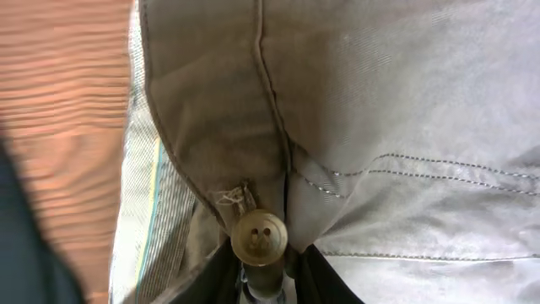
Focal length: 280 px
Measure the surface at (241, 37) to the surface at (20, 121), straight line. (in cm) approximately 13.5 cm
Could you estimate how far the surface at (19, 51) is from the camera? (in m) approximately 0.140 m
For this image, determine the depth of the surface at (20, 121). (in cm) approximately 15.4 cm
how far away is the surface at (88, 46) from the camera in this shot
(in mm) approximately 138 mm
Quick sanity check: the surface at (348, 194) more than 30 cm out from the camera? no
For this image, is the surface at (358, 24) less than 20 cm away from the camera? yes
